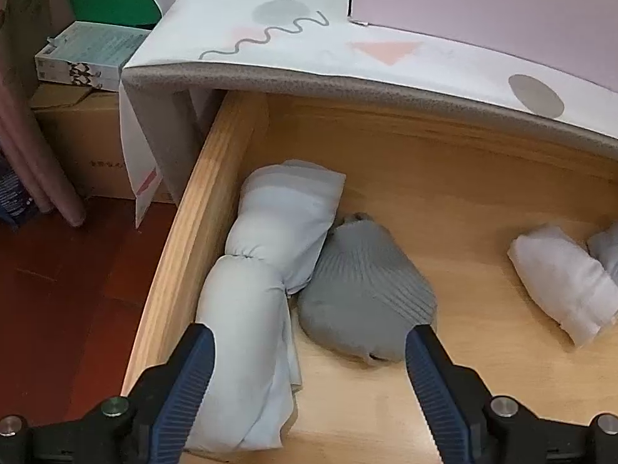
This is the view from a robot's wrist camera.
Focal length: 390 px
Question: What's the pale grey-green roll's width?
Answer: roughly 7.6 cm

Question: Report the depth value at the wooden drawer.
Answer: roughly 29.8 cm

Question: Give me the direct distance from the wooden drawer at (451, 188) to the pale grey-green roll at (364, 298).
Answer: roughly 13.8 cm

